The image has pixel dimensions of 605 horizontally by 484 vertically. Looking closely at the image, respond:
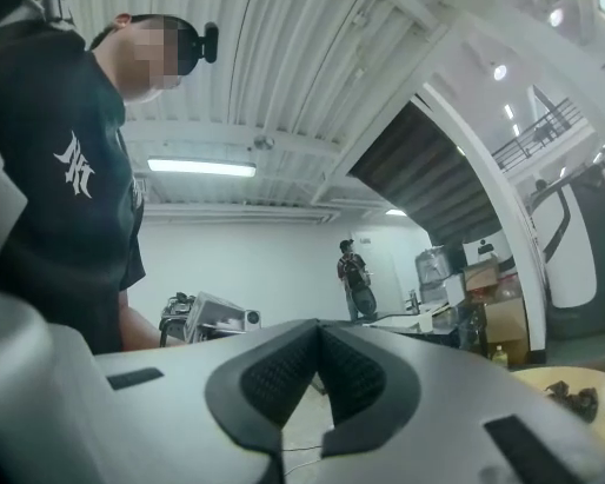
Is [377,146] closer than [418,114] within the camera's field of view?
No

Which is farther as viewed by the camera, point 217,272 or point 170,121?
point 217,272

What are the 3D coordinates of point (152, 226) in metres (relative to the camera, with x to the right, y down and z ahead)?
(-2.468, -0.224, 2.479)

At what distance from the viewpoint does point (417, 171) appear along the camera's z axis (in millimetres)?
2003

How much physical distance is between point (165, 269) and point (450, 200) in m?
4.374

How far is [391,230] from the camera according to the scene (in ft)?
14.100

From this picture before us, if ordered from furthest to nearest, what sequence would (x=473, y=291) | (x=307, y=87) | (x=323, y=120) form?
(x=323, y=120) > (x=307, y=87) > (x=473, y=291)

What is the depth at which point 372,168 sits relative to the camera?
231.5 centimetres

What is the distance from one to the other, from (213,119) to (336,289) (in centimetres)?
313.6

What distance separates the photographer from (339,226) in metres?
3.757

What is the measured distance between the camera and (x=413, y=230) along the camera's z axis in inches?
181.85

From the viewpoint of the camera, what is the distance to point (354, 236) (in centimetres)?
381.2

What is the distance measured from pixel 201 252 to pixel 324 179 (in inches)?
86.92

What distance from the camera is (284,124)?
1763 mm

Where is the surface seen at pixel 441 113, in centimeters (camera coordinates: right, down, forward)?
(110.8, -102.7, 99.1)

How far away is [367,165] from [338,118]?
80.2 centimetres

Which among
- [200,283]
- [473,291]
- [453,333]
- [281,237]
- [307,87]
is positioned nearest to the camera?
[453,333]

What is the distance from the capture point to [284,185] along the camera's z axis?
111.90 inches

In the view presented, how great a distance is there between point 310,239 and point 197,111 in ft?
8.695

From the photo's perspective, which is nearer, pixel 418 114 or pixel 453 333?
pixel 453 333

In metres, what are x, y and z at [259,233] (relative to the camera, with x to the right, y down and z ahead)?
(-0.753, -0.141, 3.095)

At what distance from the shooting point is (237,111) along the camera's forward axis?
1.514m

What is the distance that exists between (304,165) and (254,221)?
1346 millimetres
